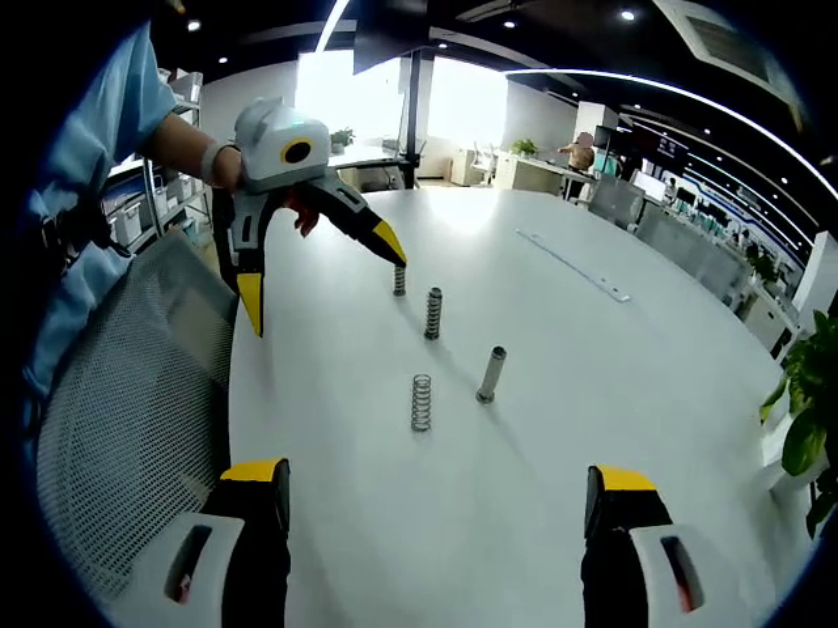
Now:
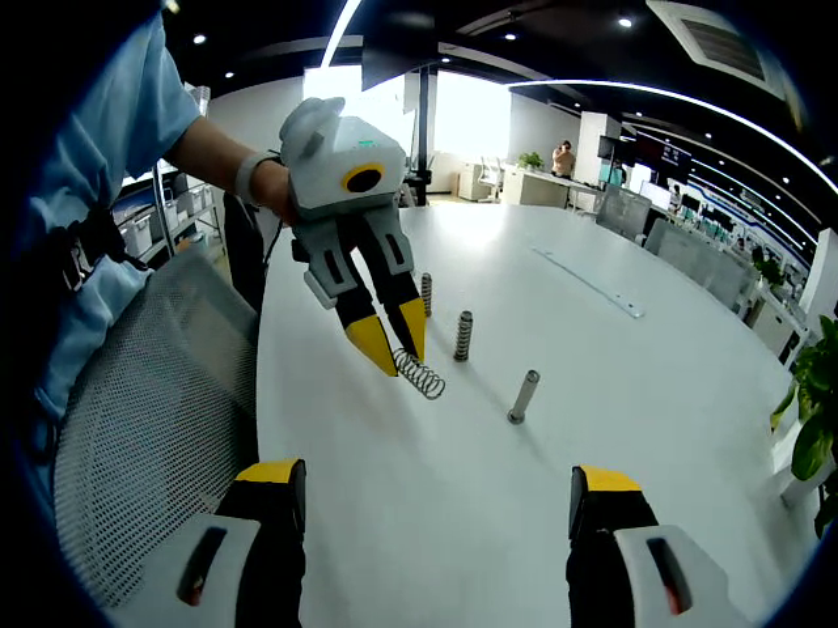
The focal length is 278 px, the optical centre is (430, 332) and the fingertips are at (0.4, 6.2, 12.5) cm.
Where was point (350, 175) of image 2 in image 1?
[286, 149]
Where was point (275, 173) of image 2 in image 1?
[233, 157]
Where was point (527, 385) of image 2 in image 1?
[493, 362]
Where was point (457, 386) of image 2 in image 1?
[427, 365]
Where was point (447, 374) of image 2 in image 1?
[417, 353]
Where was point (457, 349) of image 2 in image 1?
[428, 327]
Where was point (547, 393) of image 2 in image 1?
[521, 376]
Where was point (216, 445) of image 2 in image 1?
[191, 422]
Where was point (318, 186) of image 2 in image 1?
[263, 160]
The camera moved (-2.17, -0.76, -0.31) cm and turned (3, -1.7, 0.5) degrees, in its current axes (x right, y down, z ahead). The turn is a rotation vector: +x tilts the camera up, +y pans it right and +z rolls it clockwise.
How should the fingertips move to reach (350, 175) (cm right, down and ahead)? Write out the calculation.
Match in image 1: (286, 149)
Lens distortion: too large to triangulate
Depth by eye ≈ 14.0 cm
Right of the camera ≈ -4.7 cm
Down from the camera ≈ -9.2 cm
From the fingertips = (right, down, depth) - fingertips = (-4.7, -9.2, 14.0) - (0.4, 6.2, 12.5) = (-5.1, -15.4, 1.5) cm
Between the fingers? no
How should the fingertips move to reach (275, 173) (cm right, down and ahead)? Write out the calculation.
Match in image 1: (233, 157)
Lens distortion: too large to triangulate
Depth by eye ≈ 17.7 cm
Right of the camera ≈ -12.8 cm
Down from the camera ≈ -13.2 cm
From the fingertips = (right, down, depth) - fingertips = (-12.8, -13.2, 17.7) - (0.4, 6.2, 12.5) = (-13.2, -19.4, 5.2) cm
Between the fingers? no
